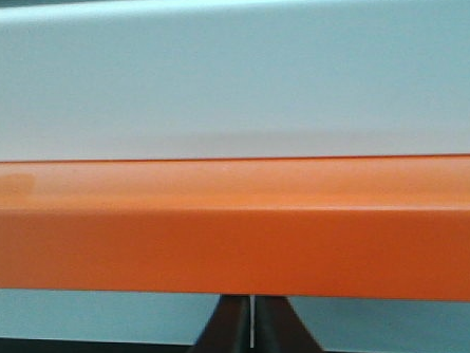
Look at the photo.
Where is the orange bar relative to my fingertips, in my own frame, in m? A rough figure will do.

Using the gripper's own axes, the move from the fingertips to the orange bar is 0.00 metres to the left, 0.03 metres up and 0.00 metres back.

